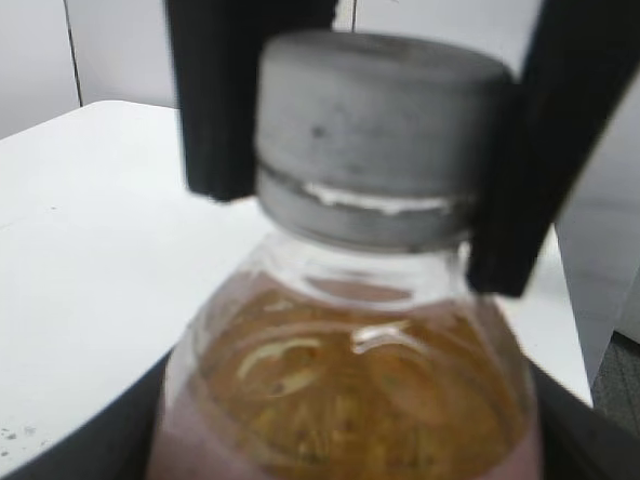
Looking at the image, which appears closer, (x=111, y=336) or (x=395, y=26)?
(x=111, y=336)

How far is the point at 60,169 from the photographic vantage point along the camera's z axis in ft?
1.761

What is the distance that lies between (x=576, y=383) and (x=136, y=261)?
30.8cm

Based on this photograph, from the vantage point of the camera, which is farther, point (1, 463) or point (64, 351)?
point (64, 351)

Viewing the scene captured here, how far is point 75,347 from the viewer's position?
1.060 ft

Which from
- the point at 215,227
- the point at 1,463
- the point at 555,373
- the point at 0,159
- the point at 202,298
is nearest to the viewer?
the point at 1,463

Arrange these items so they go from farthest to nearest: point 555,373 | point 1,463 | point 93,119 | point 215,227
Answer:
1. point 93,119
2. point 215,227
3. point 555,373
4. point 1,463

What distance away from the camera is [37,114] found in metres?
0.715

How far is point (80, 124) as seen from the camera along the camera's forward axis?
25.40 inches

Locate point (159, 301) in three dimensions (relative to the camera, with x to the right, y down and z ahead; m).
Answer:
(-0.108, 0.041, 0.363)

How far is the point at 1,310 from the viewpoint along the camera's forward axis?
0.349 m

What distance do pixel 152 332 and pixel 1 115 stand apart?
49.0cm

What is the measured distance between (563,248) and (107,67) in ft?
2.108

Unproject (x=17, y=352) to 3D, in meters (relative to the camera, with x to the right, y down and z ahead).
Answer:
(-0.175, 0.065, 0.317)

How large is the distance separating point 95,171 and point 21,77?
25.1cm

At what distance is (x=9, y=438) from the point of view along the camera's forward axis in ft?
0.876

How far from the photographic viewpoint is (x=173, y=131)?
641mm

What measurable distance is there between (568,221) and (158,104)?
0.551 metres

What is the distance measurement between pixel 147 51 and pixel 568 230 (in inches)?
22.74

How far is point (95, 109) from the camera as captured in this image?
0.694 metres

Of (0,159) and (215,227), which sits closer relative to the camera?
(215,227)

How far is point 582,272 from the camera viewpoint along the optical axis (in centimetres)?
65.8

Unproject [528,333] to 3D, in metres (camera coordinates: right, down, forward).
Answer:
(0.136, 0.061, 0.350)
